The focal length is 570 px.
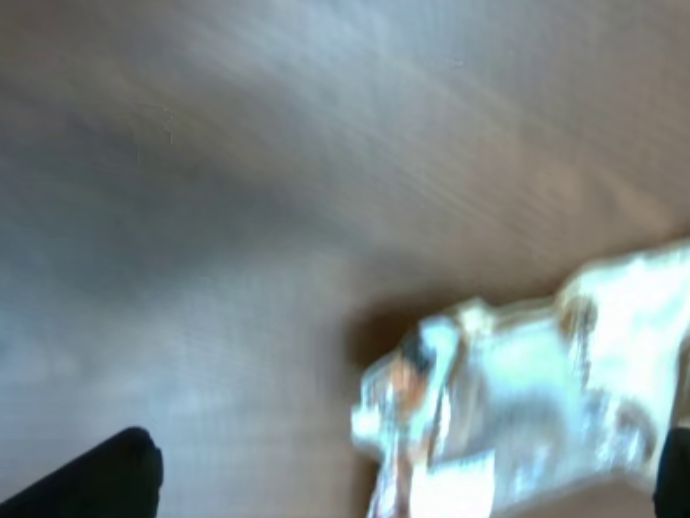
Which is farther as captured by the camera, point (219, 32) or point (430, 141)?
point (430, 141)

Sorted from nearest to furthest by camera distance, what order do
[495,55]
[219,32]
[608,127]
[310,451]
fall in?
[219,32]
[495,55]
[608,127]
[310,451]

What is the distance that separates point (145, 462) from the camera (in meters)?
0.094

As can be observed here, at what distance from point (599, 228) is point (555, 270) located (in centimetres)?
2.8

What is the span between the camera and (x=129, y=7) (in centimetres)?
18.6

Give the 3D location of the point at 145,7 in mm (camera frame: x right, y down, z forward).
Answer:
(-63, -80, 187)

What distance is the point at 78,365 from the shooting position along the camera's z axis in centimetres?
22.9

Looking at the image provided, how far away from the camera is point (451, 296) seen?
0.836ft

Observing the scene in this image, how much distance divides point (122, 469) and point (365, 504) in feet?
0.755

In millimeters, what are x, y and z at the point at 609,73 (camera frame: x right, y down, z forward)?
(111, -78, 229)

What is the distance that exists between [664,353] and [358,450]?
0.169 metres

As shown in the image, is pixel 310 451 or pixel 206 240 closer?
pixel 206 240

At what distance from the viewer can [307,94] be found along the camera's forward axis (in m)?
0.208

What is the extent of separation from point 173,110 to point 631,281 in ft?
0.721

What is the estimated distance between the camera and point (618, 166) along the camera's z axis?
0.812 feet

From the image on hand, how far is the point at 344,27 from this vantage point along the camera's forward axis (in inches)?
7.93

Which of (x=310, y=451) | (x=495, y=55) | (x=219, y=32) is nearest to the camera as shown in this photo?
(x=219, y=32)

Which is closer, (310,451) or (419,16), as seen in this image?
(419,16)

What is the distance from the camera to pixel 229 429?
0.839 ft

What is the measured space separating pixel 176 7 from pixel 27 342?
0.433 ft

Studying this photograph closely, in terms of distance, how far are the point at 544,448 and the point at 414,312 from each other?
0.323 feet

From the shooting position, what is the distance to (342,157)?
0.219 meters

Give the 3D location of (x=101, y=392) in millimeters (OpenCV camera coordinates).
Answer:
(-96, 53, 235)
